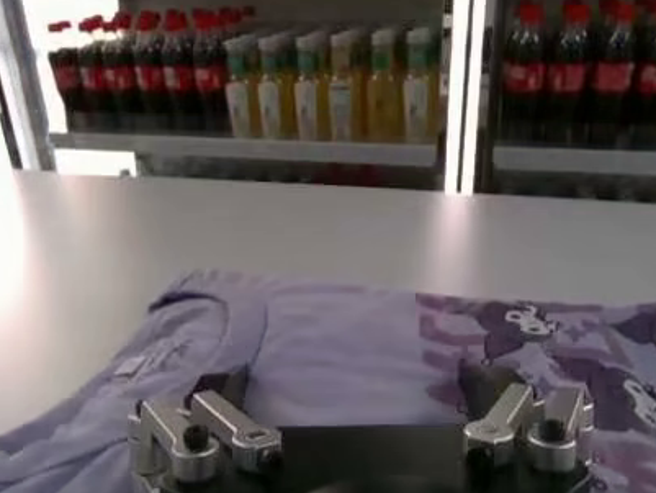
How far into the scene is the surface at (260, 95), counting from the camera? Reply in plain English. In camera coordinates, the surface at (260, 95) has a depth of 1.071 meters.
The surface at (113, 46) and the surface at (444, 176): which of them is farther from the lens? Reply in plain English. From the camera's viewpoint, the farther of the surface at (113, 46) and the surface at (444, 176) is the surface at (113, 46).
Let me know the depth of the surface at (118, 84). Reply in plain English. The photo places the surface at (118, 84) at a depth of 1.155 meters.
